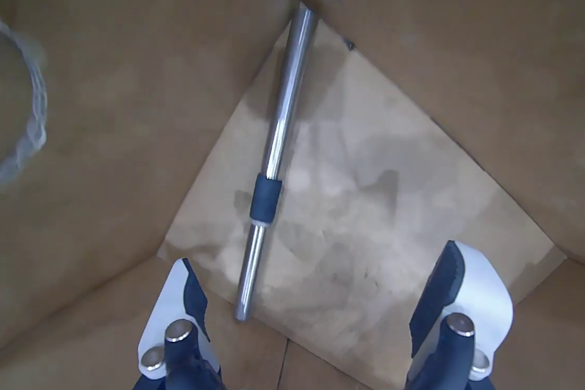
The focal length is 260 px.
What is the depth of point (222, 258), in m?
0.231
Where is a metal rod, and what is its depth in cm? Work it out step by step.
Position in the image: (270, 167)
Opposite edges: (238, 320), (308, 8)
Apparent size = √((308 - 238)² + (320 - 8)²) = 320 px
Physical size ≈ 24.9 cm
Distance = focal length · physical size / apparent size = 260 · 24.9 / 320 = 20.2 cm
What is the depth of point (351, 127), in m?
0.191
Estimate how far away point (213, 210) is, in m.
0.216
